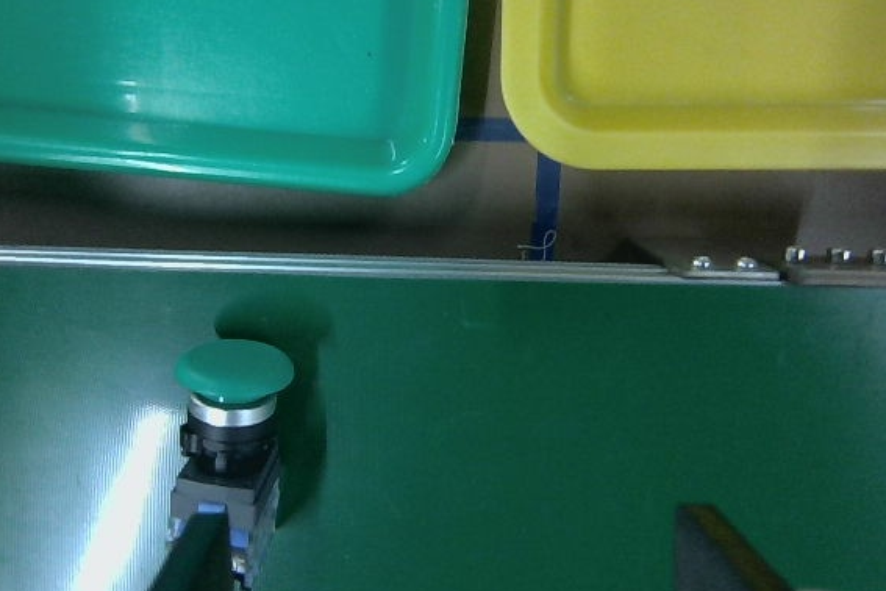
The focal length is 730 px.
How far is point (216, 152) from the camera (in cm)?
29.2
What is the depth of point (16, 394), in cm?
26.6
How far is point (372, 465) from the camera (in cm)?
26.1
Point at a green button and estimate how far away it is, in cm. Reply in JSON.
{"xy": [232, 371], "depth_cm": 23.7}
